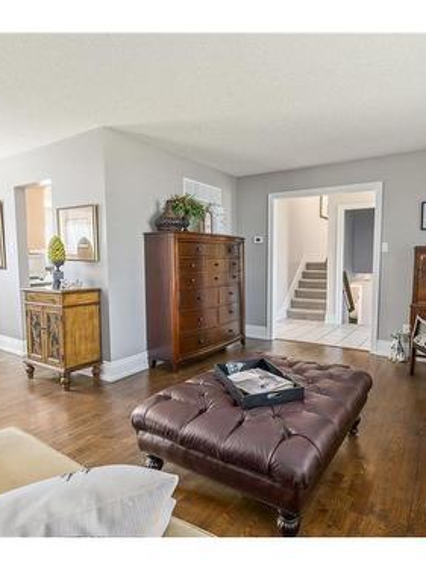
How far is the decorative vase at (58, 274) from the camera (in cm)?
320.4
